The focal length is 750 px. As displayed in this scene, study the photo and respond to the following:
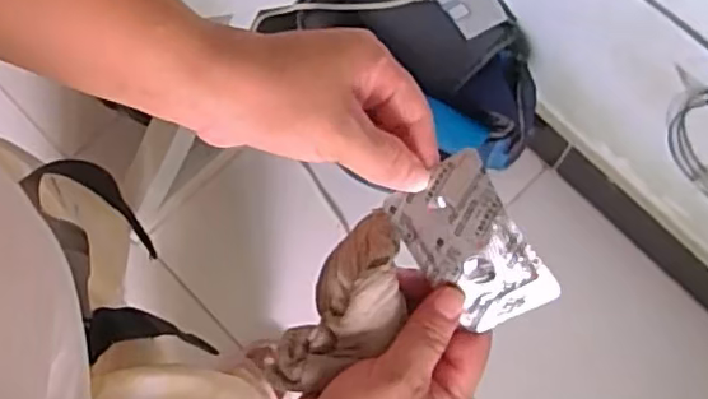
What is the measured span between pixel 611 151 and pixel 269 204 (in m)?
0.555

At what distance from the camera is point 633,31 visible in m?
0.885

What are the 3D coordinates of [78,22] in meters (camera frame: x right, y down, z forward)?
(-0.108, -0.069, 0.299)

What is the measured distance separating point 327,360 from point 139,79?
0.526 feet

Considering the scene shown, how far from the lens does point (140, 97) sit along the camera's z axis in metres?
0.319

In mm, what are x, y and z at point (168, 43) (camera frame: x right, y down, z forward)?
(-74, -62, 304)

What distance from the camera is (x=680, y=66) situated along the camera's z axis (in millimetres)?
860

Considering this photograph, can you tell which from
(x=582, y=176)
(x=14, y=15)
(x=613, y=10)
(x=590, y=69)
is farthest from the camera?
(x=582, y=176)

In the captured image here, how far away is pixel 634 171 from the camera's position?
110.1 centimetres

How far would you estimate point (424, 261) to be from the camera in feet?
1.219

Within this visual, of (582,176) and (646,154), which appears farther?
(582,176)

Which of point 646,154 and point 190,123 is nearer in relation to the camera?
point 190,123

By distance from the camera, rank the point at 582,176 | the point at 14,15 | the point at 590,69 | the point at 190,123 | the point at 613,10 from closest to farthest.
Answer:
1. the point at 14,15
2. the point at 190,123
3. the point at 613,10
4. the point at 590,69
5. the point at 582,176

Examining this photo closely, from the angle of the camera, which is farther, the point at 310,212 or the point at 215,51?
the point at 310,212

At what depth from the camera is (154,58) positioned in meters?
0.305

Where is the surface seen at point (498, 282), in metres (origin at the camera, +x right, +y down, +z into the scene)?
(0.068, 0.039, 0.350)

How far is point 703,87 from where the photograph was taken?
0.850 m

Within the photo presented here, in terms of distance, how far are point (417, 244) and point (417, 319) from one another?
3.7 cm

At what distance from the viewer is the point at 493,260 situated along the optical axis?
0.347 m

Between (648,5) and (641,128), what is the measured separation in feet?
0.727

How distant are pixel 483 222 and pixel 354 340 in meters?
0.087

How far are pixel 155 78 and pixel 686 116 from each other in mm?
766

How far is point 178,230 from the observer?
126.3 centimetres
